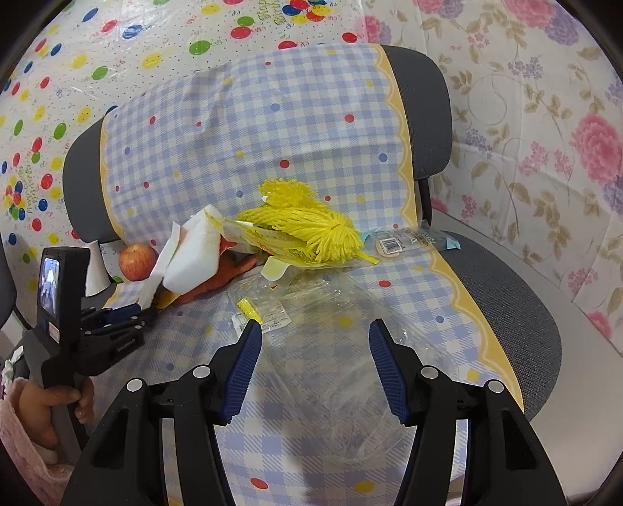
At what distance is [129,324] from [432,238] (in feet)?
1.371

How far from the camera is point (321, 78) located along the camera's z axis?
0.996ft

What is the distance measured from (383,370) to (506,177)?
475mm

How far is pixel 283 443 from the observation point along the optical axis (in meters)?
0.146

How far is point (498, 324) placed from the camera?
197 millimetres

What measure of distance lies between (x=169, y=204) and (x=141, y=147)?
0.125 m

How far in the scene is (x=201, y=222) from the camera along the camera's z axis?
26.6 cm

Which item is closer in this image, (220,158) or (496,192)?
(220,158)

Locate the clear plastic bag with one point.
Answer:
[350,369]

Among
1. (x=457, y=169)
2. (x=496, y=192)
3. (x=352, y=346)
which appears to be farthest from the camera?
(x=457, y=169)

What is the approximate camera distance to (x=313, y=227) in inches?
10.30

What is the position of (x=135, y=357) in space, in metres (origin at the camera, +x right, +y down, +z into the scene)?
(-0.213, 0.110, 0.212)

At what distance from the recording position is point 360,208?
1.300 feet

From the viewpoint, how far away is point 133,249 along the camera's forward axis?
14.62 inches

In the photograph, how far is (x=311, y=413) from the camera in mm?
166

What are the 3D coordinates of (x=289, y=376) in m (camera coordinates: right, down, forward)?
(-0.022, 0.097, 0.196)

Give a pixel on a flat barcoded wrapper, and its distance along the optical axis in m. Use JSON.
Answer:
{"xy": [409, 241], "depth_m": 0.358}

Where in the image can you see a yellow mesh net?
[307,230]

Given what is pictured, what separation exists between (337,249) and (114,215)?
0.438 m

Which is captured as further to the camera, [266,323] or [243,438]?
[266,323]
